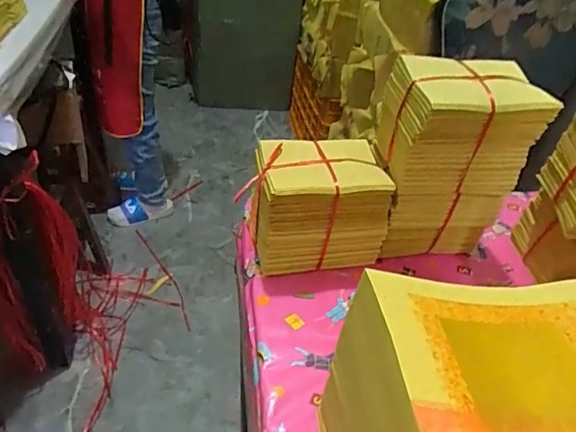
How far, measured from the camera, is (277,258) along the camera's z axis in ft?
2.043

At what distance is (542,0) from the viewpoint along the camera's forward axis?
1.150 m

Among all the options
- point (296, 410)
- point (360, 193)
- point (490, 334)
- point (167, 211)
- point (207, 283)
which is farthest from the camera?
point (167, 211)

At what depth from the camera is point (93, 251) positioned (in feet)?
5.342

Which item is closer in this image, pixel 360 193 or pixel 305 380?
pixel 305 380

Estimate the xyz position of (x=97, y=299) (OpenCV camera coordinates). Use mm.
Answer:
(-580, 255, 1463)

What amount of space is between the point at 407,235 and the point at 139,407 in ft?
3.130

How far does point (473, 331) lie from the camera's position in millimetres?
363

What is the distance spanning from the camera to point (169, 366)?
1363mm

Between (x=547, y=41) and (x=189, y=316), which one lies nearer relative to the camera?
(x=547, y=41)

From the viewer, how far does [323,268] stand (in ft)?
2.135

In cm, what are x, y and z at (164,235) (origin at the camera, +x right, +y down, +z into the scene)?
(-46.6, 7.3, 182.4)

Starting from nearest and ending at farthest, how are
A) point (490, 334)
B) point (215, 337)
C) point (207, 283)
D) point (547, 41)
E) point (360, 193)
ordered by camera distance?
1. point (490, 334)
2. point (360, 193)
3. point (547, 41)
4. point (215, 337)
5. point (207, 283)

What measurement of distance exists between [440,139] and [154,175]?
1.388m

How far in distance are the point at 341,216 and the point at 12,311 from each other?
36.95 inches

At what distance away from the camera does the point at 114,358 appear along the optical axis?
136.0cm

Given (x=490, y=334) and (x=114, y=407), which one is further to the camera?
(x=114, y=407)

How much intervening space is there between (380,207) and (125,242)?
128.9 centimetres

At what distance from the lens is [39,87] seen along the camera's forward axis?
1.249m

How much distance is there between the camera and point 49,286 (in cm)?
117.3

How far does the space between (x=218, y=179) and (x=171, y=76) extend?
0.751 m

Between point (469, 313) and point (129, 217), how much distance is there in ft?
5.144

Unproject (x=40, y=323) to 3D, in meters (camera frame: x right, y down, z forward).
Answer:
(-0.617, 0.268, 1.198)
